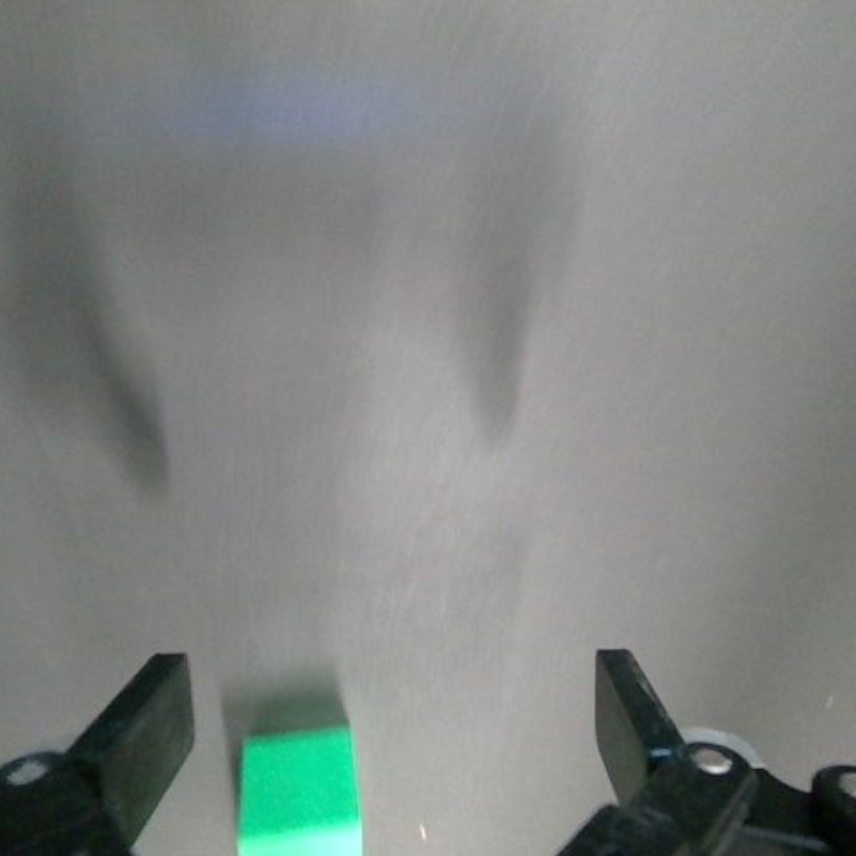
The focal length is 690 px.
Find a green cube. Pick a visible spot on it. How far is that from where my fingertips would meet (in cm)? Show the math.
Where the fingertips would meet: pixel (395, 697), depth ≈ 16.4 cm
Green cube: pixel (300, 776), depth ≈ 21.7 cm
Forward = object depth - fingertip depth = 21.7 - 16.4 = 5.3 cm
Right of the fingertips ≈ -3.3 cm
Down from the fingertips ≈ 4.6 cm
Straight-line distance = √(forward² + right² + down²) = √(5.3² + (-3.3)² + 4.6²) = 7.8 cm
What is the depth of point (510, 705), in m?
0.240
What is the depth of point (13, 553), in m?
0.183
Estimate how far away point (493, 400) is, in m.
0.186
